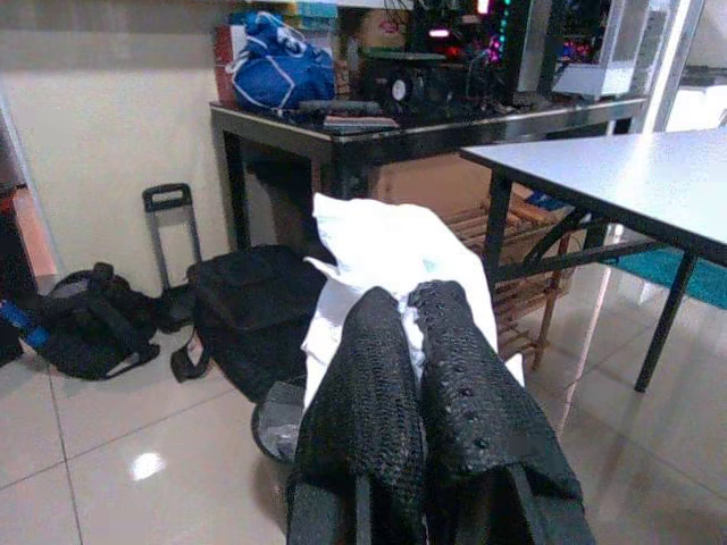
| the point at [94, 426] distance to camera | 39 inches |
| the point at [665, 486] camera distance | 35 inches |
| the point at [144, 371] depth (from camera) | 45 inches |
| distance from camera to the point at [302, 21] | 47 inches |
| foreground pick, the point at [78, 370] vs the point at [245, 224] | the point at [78, 370] |
